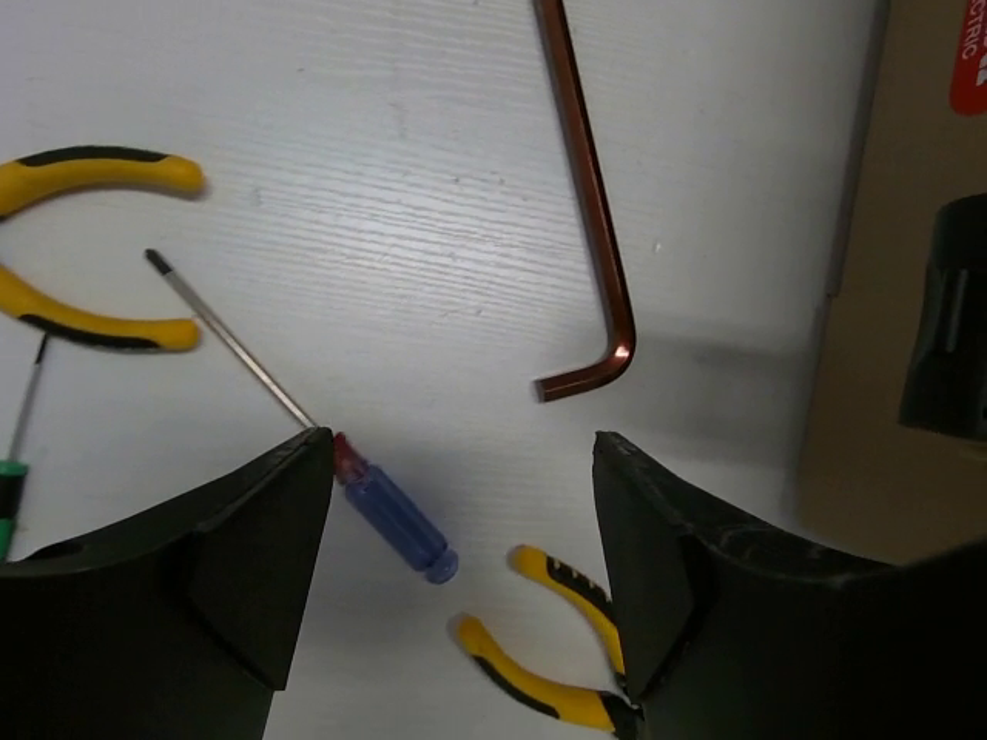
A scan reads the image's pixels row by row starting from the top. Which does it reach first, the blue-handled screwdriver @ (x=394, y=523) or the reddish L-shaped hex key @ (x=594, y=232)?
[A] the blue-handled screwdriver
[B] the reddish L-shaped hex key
B
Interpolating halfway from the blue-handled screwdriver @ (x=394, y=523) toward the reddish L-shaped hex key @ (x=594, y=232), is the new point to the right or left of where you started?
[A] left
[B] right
B
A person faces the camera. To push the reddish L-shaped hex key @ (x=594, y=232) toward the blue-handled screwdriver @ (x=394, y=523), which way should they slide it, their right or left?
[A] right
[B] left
A
